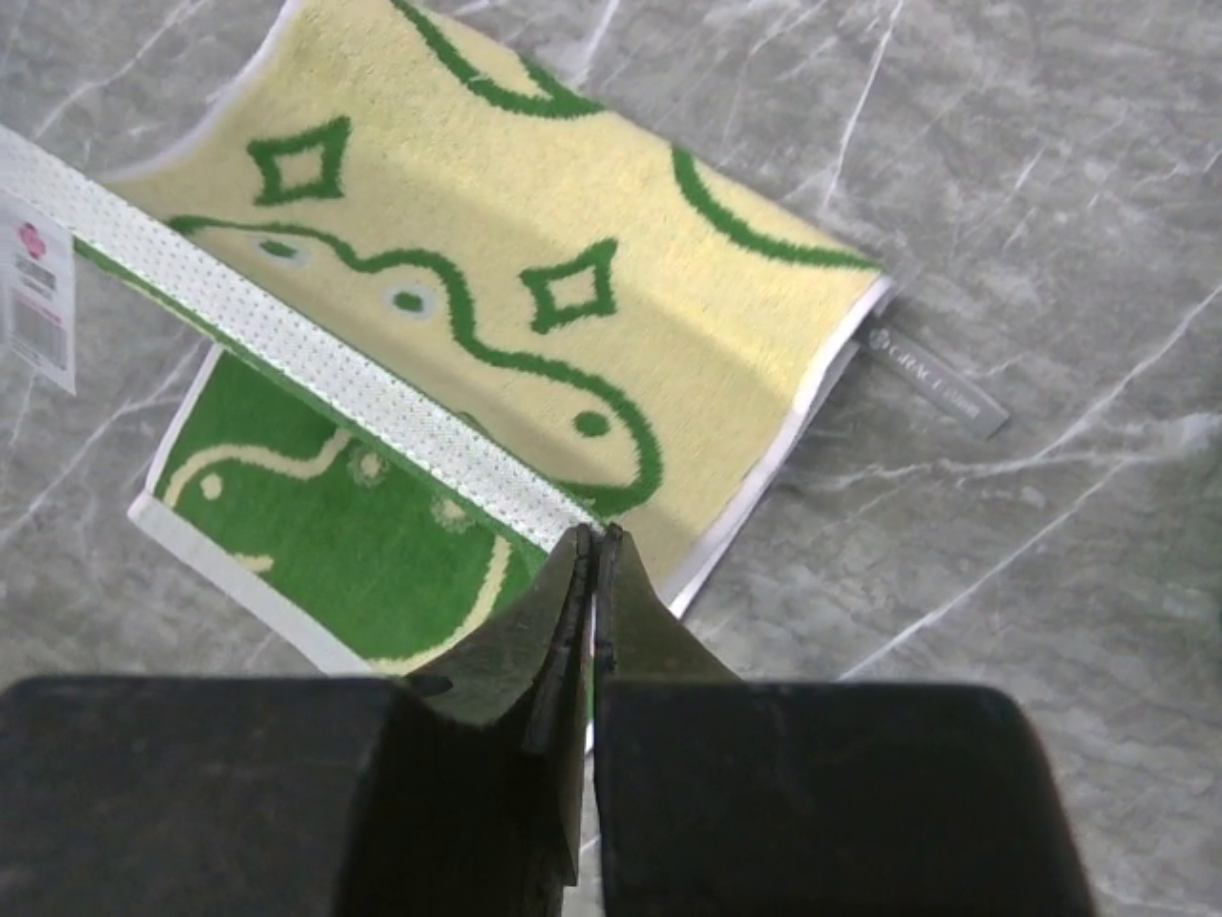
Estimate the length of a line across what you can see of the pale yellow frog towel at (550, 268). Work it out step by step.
Physical size ≈ 24.6 cm
Edge pixels: (259, 54), (791, 446)
Apparent size = √((791 - 259)² + (446 - 54)²) = 661 px
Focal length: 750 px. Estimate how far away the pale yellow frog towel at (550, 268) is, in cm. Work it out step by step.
Distance from the camera = focal length × physical size / apparent size = 750 × 24.6 / 661 = 27.9 cm
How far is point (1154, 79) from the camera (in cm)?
25.8
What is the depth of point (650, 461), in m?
0.244
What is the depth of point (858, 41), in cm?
28.0
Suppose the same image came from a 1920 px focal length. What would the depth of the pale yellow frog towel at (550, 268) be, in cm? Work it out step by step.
Distance from the camera = focal length × physical size / apparent size = 1920 × 24.6 / 661 = 71.5 cm
